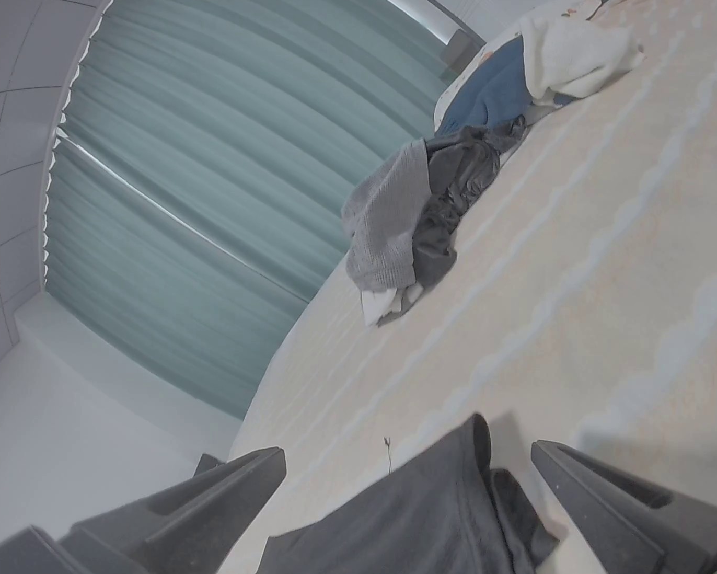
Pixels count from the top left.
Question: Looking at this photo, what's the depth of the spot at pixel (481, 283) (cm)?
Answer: ~21.8 cm

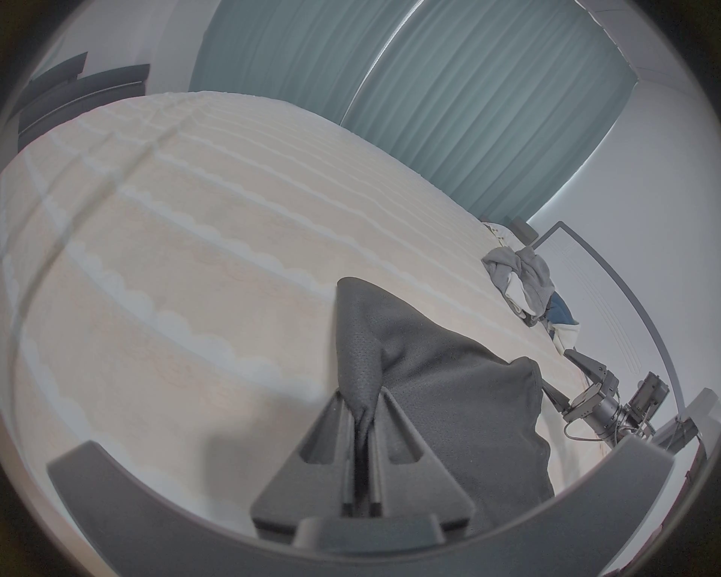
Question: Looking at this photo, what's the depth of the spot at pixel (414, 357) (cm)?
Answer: ~13.6 cm

